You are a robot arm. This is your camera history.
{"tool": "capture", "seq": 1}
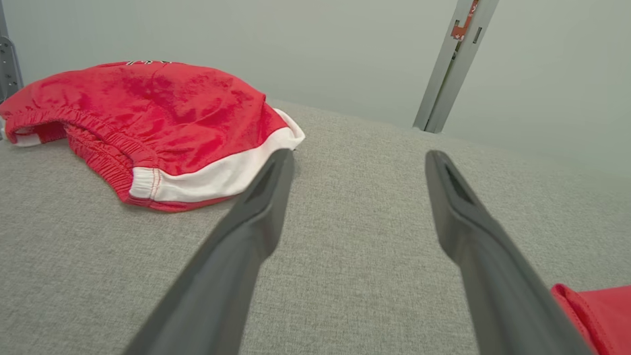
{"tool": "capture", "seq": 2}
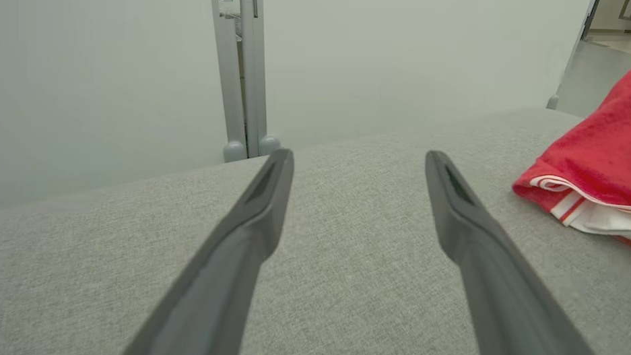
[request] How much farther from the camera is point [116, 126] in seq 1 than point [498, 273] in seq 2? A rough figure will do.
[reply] 25 centimeters
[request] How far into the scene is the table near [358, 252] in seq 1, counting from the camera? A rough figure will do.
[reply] ~26 centimeters
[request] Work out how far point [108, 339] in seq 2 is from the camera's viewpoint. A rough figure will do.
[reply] ~19 centimeters
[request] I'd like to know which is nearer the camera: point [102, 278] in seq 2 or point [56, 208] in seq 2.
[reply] point [102, 278] in seq 2
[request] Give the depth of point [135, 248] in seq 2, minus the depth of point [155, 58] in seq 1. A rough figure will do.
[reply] -51 centimeters
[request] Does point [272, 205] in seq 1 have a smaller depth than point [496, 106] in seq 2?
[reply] yes
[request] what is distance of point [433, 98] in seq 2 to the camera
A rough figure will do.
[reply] ~79 centimeters
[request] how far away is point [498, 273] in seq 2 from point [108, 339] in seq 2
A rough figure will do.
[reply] ~20 centimeters
